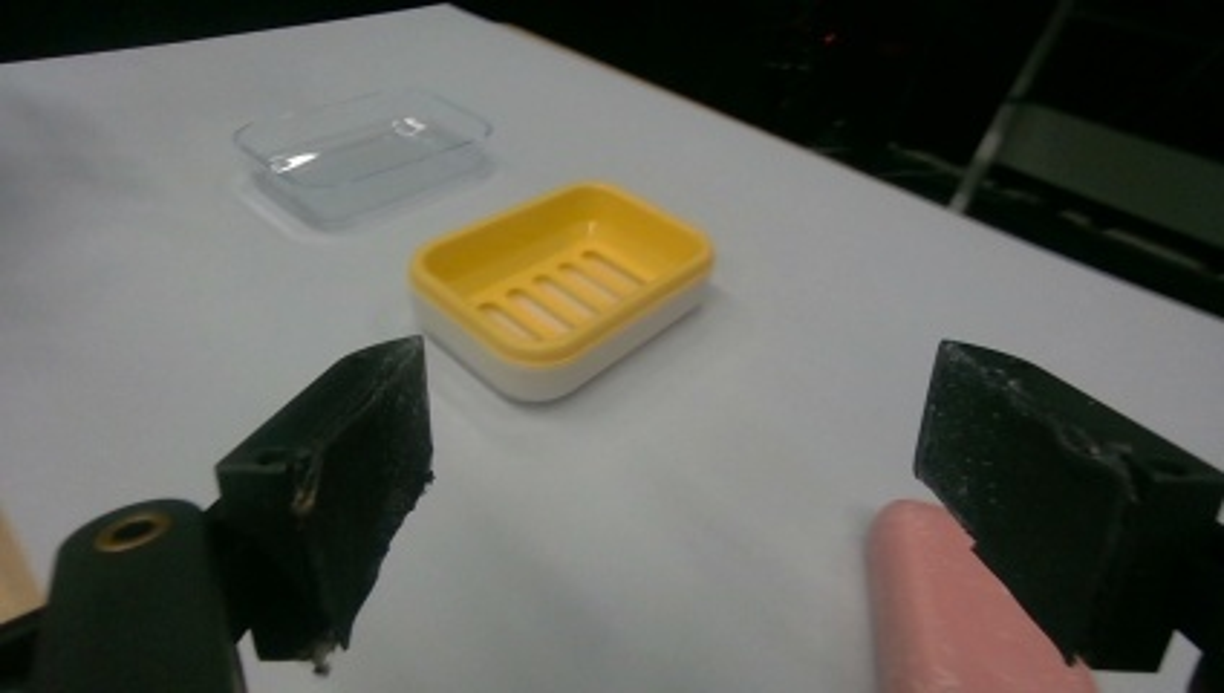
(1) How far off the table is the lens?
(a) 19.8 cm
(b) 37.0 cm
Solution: (a)
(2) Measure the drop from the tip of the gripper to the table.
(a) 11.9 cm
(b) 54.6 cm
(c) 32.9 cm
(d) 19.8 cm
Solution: (a)
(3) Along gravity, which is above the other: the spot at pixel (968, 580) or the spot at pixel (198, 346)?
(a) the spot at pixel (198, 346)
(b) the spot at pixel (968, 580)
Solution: (b)
